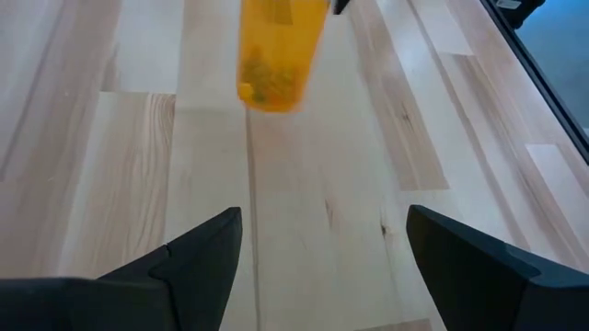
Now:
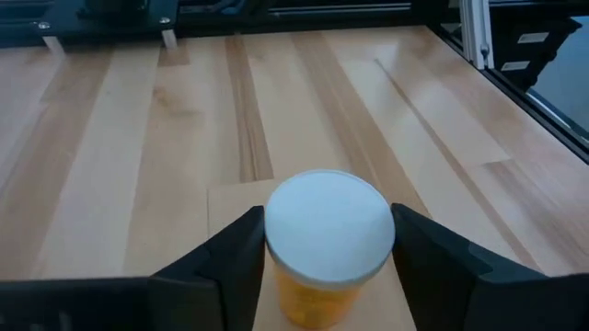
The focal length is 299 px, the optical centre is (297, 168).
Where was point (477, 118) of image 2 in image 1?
[459, 23]
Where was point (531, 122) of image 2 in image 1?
[499, 36]
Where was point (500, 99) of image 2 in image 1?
[482, 15]
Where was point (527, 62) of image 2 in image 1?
[519, 3]
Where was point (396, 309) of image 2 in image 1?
[368, 116]
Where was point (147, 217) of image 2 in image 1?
[195, 28]
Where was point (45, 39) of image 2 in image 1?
out of view
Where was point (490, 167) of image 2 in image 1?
[456, 57]
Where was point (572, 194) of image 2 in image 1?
[507, 85]
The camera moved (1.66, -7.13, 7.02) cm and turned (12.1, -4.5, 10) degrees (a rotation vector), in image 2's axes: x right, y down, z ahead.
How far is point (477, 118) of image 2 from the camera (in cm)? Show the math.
Same point in image 1: (459, 23)
Lens distortion: small
Corrected for the turn = (459, 23) rotated by (-12.1, 4.5, -10) degrees = (454, 64)
Shift in y = 64 − 118 = -54 px
Pixels from centre = 64 − 168 = -104 px
Depth = (focal length × move down − pixels from centre × move ahead) / shift = (299 × (-7.13) − (-104) × 7.02) / (-54) = (-2131.87 − (-730.08)) / (-54) = -1401.79 / (-54) = 26.0 cm
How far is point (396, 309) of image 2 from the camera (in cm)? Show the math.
Same point in image 1: (368, 116)
Lens distortion: small
Corrected for the turn = (368, 116) rotated by (-12.1, 4.5, -10) degrees = (387, 165)
Shift in y = 165 − 309 = -144 px
Pixels from centre = 165 − 168 = -3 px
Depth = (focal length × move down − pixels from centre × move ahead) / shift = (299 × (-7.13) − (-3) × 7.02) / (-144) = (-2131.87 − (-21.06)) / (-144) = -2110.81 / (-144) = 14.7 cm
